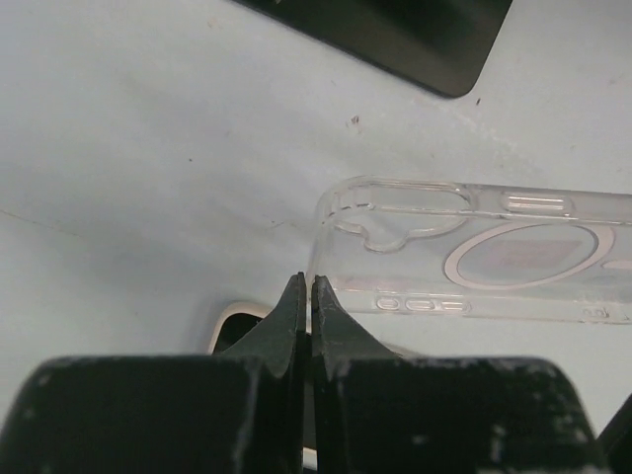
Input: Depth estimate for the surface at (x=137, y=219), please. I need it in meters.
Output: 0.208 m
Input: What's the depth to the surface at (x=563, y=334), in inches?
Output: 9.4 in
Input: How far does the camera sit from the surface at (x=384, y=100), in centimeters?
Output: 20.6 cm
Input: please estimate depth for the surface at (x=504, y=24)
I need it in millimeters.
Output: 203 mm
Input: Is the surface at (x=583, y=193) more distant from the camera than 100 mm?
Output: yes
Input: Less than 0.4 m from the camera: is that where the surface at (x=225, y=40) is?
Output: yes
